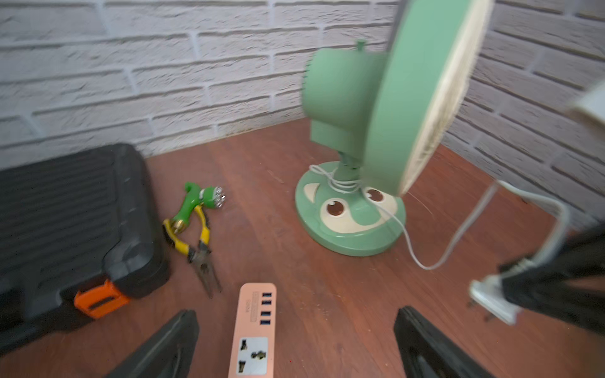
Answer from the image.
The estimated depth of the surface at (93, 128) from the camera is 42 centimetres.
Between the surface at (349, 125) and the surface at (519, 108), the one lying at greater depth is the surface at (519, 108).
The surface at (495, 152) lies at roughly 55 centimetres from the camera.
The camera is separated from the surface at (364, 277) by 33 centimetres.
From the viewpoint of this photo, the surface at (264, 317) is 26 centimetres away.
